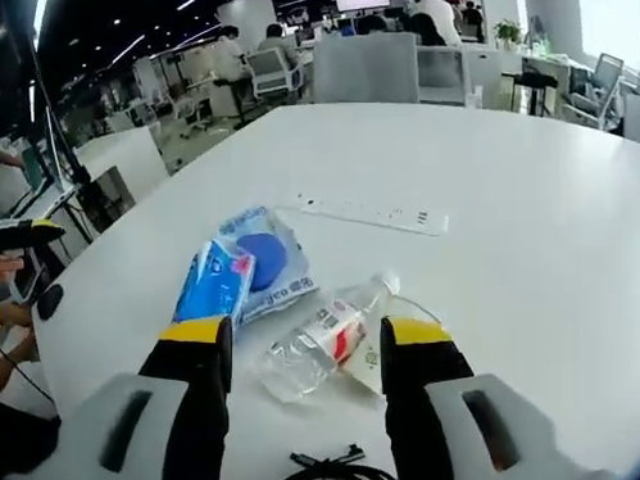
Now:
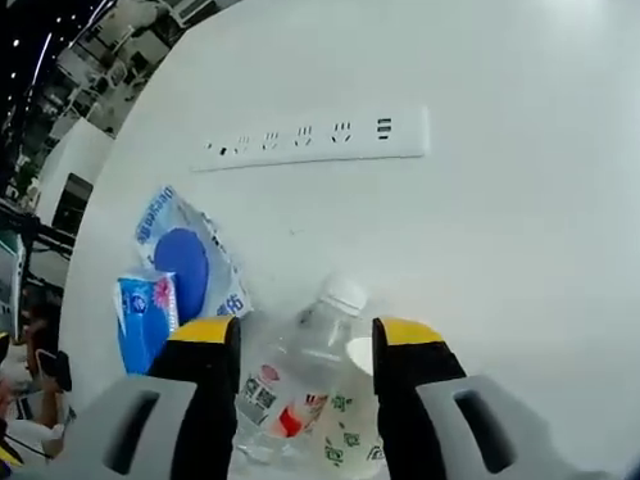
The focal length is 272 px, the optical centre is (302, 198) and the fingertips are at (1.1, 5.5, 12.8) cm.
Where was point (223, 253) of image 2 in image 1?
[304, 255]
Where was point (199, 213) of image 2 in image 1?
[289, 229]
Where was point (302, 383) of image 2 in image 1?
[358, 314]
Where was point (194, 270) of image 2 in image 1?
[273, 260]
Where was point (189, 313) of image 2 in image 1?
[258, 285]
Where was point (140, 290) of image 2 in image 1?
[222, 258]
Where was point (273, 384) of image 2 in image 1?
[339, 313]
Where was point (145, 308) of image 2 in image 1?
[220, 271]
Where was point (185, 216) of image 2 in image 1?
[273, 228]
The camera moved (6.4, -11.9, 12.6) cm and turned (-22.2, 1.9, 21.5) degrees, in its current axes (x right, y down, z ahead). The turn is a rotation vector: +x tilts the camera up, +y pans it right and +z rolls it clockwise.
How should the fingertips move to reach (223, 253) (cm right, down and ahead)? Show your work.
In image 1: (304, 255)
Lens distortion: small
With the camera's turn undone = (304, 255) rotated by (22.2, -1.9, -21.5) degrees = (296, 148)
Parallax in y = 148 − 253 = -105 px
Pixels from centre = 148 − 198 = -50 px
Depth = (focal length × move down − pixels from centre × move ahead) / parallax = (272 × (-11.9) − (-50) × 12.6) / (-105) = (-3236.8 − (-630)) / (-105) = -2606.8 / (-105) = 24.8 cm
Right of the camera ≈ -7.5 cm
Down from the camera ≈ 5.3 cm
Offset = (right, down, depth) − fingertips = (-7.5, 5.3, 24.8) − (1.1, 5.5, 12.8) = (-8.6, -0.2, 12.0) cm
If I closed now, would that point be between the fingertips? no
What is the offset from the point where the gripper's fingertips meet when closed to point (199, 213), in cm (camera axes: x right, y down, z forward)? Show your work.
In image 1: (289, 229)
Lens distortion: small
With the camera's turn undone = (289, 229) rotated by (22.2, -1.9, -21.5) degrees = (272, 129)
Parallax in y = 129 − 213 = -84 px
Pixels from centre = 129 − 198 = -69 px
Depth = (focal length × move down − pixels from centre × move ahead) / parallax = (272 × (-11.9) − (-69) × 12.6) / (-84) = (-3236.8 − (-869.4)) / (-84) = -2367.4 / (-84) = 28.2 cm
Right of the camera ≈ -11.2 cm
Down from the camera ≈ 1.7 cm
Offset = (right, down, depth) − fingertips = (-11.2, 1.7, 28.2) − (1.1, 5.5, 12.8) = (-12.3, -3.8, 15.4) cm
If I closed now, would that point be between the fingertips? no
